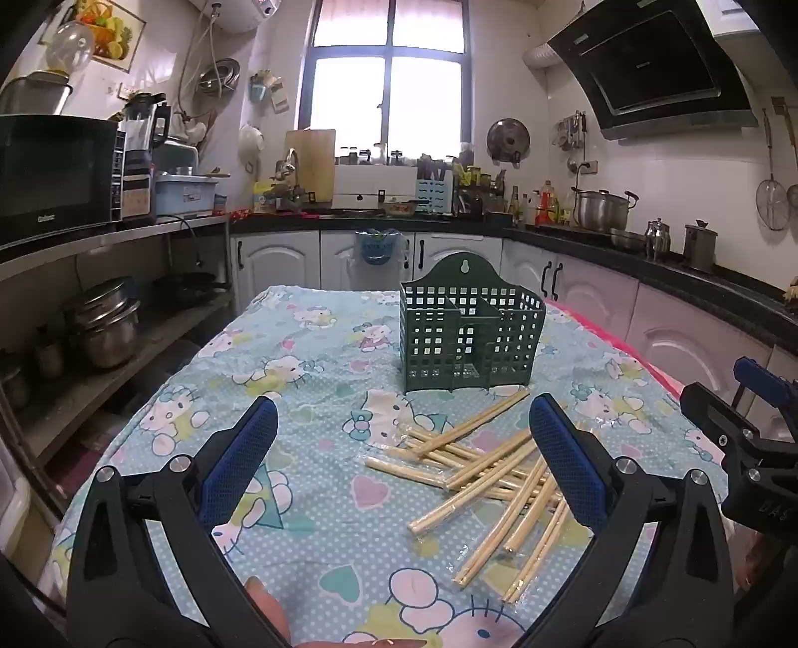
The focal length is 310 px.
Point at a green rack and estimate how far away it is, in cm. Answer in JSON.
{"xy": [472, 327], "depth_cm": 35.1}
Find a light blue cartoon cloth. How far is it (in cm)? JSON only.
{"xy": [317, 525], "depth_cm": 18.3}
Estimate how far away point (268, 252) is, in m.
1.249
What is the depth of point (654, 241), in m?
0.730
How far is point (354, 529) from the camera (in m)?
0.182
